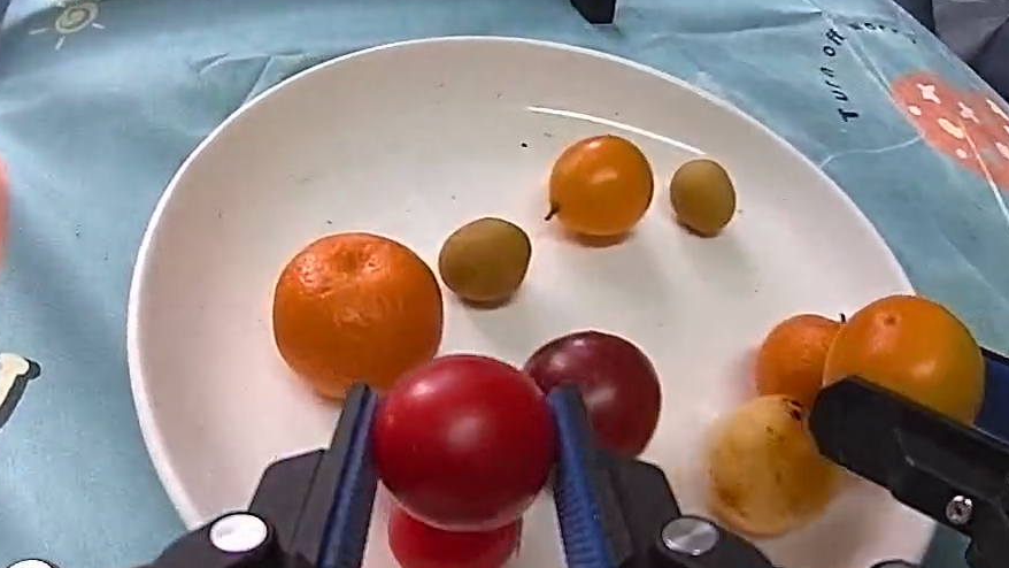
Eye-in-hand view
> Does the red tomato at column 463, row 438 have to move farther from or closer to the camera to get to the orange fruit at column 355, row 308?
Farther
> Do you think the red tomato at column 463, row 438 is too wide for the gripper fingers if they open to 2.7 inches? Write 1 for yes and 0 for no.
0
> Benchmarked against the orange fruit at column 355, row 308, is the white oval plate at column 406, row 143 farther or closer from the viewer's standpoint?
Farther
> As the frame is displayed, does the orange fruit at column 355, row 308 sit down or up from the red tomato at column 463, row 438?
Up
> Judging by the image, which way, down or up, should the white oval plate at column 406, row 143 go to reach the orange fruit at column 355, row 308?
Down
